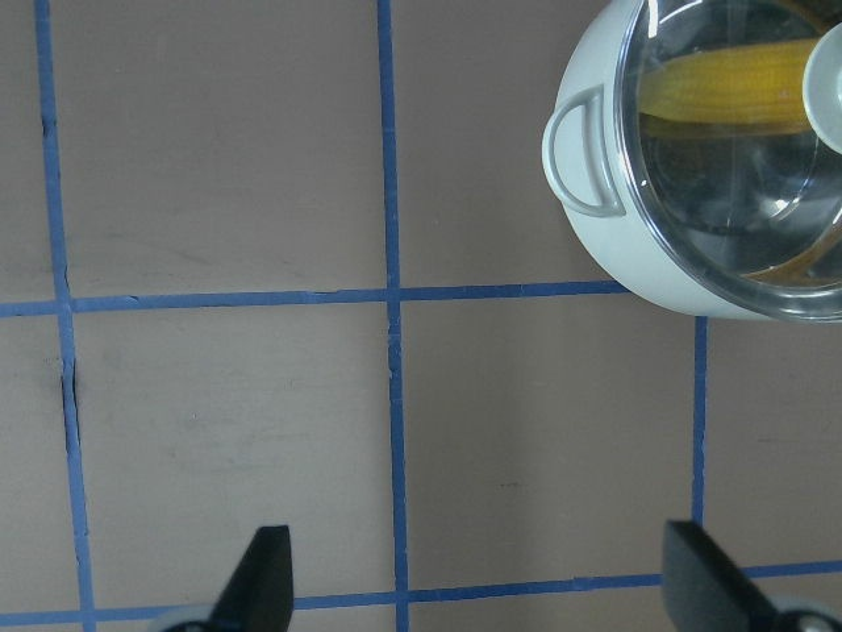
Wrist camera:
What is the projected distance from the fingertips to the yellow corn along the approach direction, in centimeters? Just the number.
22.9
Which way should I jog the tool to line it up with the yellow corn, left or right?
right
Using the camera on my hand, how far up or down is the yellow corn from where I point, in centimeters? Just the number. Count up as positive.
17.7
